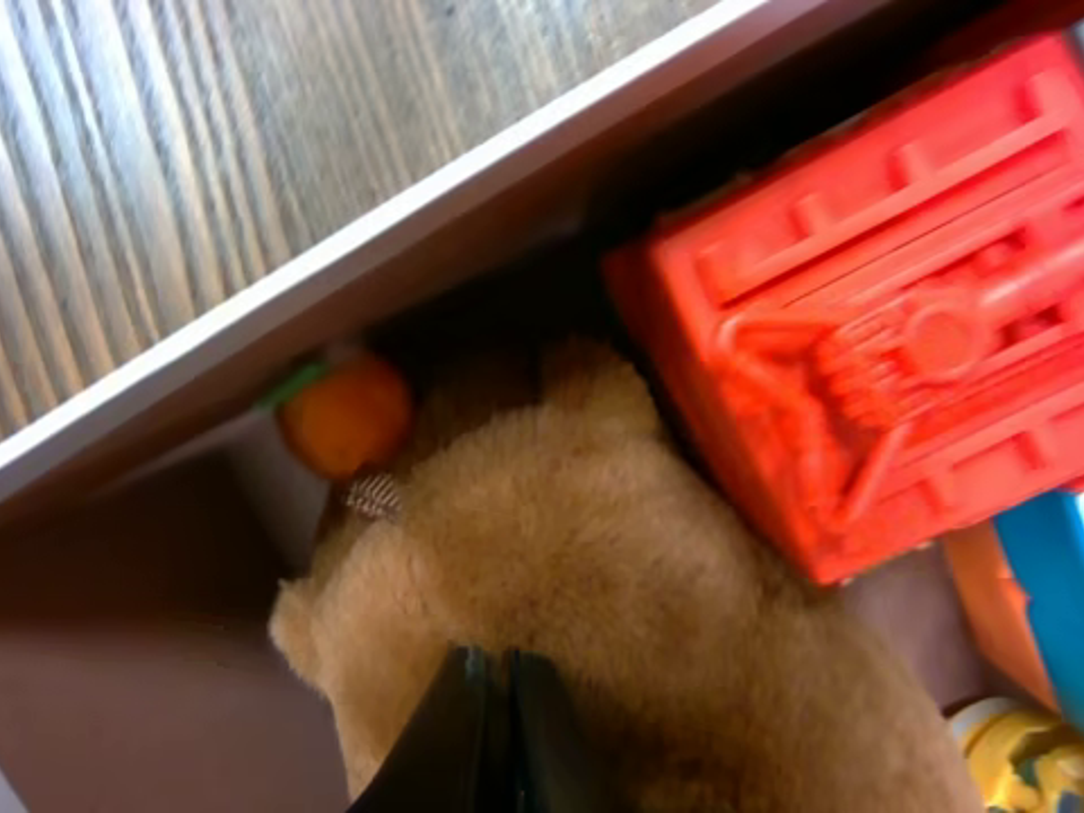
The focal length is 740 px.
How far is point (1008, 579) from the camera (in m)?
0.123
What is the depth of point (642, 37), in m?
0.139
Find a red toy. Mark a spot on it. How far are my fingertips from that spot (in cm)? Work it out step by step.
Where the fingertips would meet: pixel (511, 673), depth ≈ 9.5 cm
Red toy: pixel (913, 326), depth ≈ 7.7 cm
Ahead = object depth - fingertip depth = 7.7 - 9.5 = -1.8 cm
Right of the fingertips ≈ 4.3 cm
Down from the fingertips ≈ -4.3 cm
Straight-line distance = sqrt(ahead^2 + right^2 + down^2) = sqrt((-1.8)^2 + 4.3^2 + (-4.3)^2) = 6.3 cm
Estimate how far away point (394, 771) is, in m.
0.062
